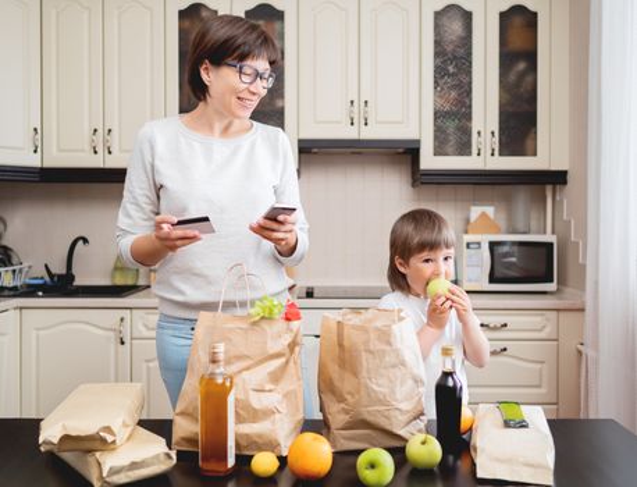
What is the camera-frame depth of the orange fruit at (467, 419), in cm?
106.7
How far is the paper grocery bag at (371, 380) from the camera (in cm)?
99.0
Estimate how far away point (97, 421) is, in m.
0.915
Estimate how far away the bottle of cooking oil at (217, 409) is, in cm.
91.3
